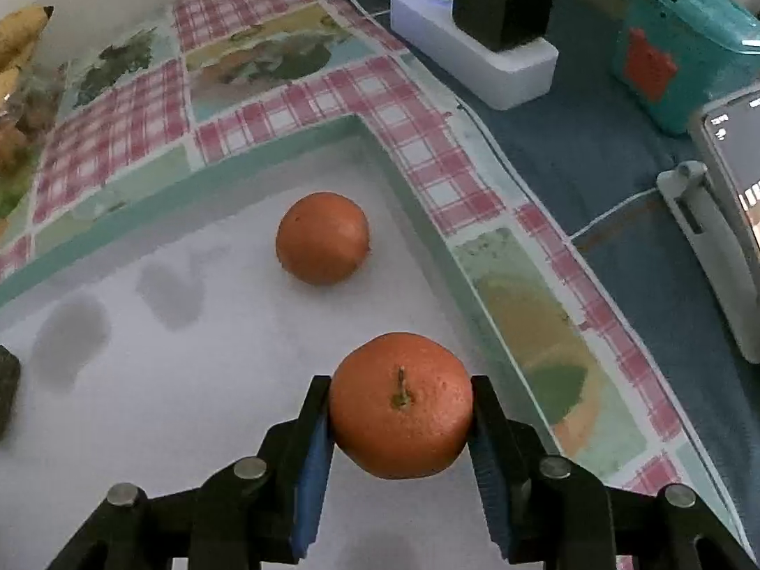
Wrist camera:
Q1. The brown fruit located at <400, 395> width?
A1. 3.5 centimeters

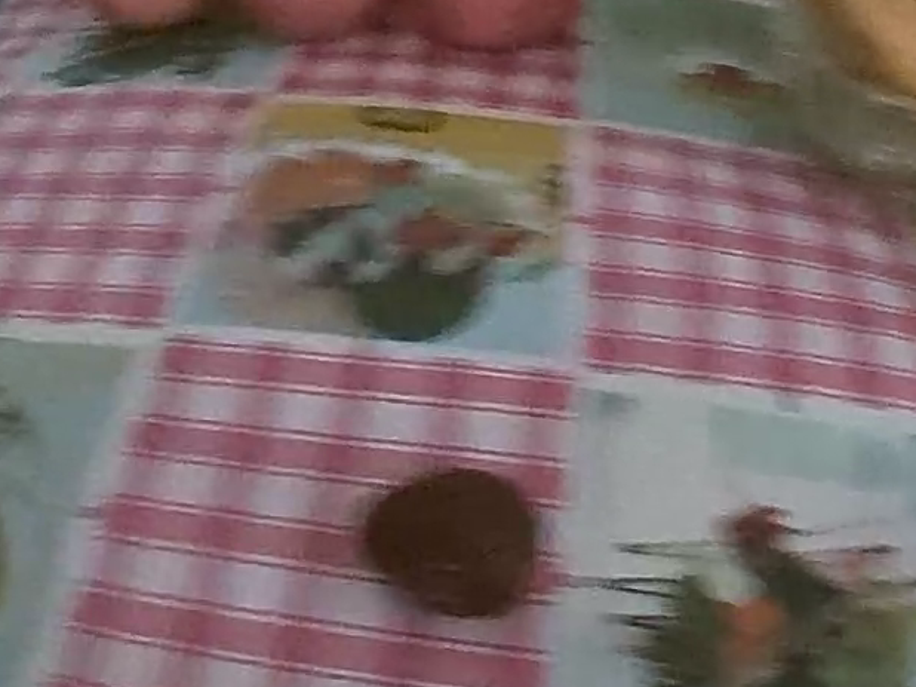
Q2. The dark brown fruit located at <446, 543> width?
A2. 4.1 centimeters

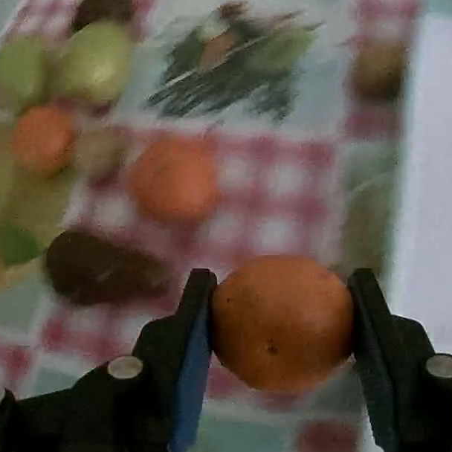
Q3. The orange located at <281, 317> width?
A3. 3.3 centimeters

